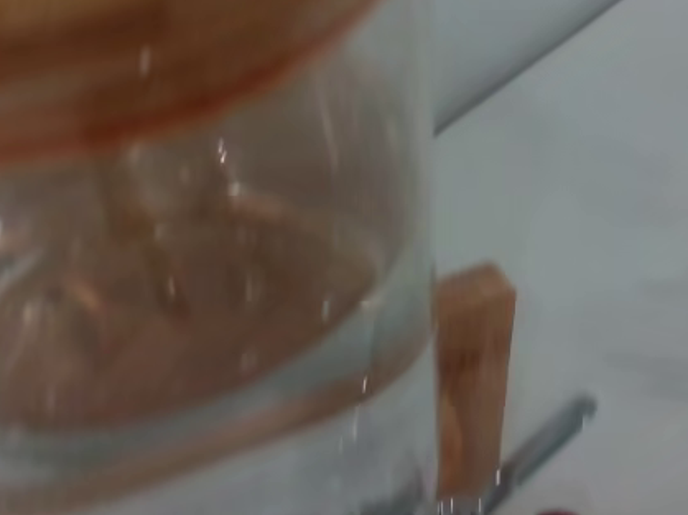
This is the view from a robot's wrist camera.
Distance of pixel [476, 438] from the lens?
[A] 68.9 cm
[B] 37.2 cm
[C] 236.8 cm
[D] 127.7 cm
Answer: [B]
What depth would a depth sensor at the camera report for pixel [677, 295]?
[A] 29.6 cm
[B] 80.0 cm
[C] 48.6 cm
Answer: [C]
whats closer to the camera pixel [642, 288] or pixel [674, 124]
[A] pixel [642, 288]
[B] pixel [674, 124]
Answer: [A]
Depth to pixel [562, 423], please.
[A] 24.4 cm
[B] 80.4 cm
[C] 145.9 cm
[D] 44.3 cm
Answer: [D]
